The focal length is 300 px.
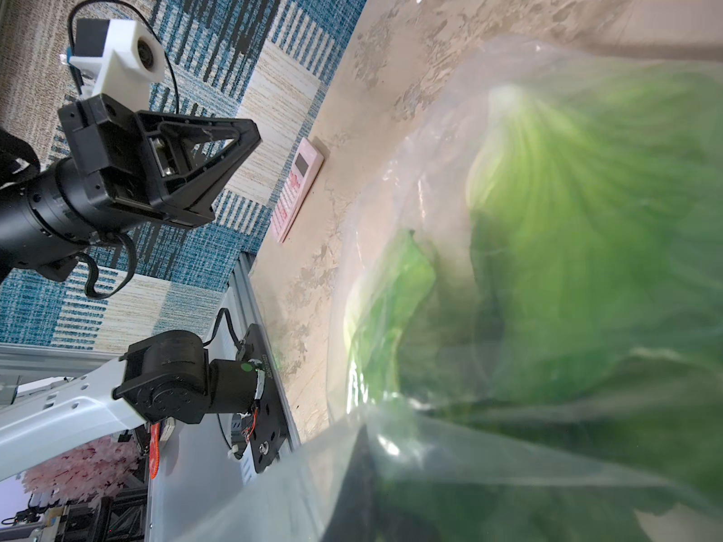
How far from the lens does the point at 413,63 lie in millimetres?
345

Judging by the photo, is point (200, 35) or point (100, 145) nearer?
point (100, 145)

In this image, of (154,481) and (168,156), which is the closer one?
(168,156)

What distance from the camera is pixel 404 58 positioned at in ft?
1.188

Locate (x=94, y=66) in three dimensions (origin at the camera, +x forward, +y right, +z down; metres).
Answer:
(0.239, -0.198, -0.143)

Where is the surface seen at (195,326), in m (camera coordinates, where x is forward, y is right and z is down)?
(0.717, -0.372, 0.118)

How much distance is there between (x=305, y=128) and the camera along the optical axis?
0.617 m

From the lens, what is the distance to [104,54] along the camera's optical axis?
0.773ft

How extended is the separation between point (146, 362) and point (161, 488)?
510 millimetres

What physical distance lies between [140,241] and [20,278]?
17.4cm

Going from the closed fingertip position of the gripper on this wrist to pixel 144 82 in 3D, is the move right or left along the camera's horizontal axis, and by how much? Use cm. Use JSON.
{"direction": "left", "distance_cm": 18.3}

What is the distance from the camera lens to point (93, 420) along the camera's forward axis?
0.325 meters

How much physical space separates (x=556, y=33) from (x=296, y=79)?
1.563 feet

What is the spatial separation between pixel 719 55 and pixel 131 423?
1.717 feet

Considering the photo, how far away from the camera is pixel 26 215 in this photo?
0.741 ft

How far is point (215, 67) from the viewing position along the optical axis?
516 mm

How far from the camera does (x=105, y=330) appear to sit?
0.633 meters

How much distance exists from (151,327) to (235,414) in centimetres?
36.2

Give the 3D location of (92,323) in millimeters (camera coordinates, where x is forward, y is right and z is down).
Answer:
(616, -512, 94)

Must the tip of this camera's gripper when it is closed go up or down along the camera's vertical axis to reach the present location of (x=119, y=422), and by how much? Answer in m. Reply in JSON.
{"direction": "down", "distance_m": 0.096}

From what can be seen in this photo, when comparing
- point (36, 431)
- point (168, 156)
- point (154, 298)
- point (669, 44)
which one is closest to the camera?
point (669, 44)

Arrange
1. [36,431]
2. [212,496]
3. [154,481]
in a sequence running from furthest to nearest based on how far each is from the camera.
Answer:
[154,481]
[212,496]
[36,431]

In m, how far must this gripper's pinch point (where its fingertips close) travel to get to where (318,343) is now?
0.270

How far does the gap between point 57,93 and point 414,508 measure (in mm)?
657

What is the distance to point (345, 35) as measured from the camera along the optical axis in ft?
1.869

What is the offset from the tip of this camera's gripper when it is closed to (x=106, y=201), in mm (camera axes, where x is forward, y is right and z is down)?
(105, -165, -91)

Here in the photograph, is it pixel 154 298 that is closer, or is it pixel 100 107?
pixel 100 107
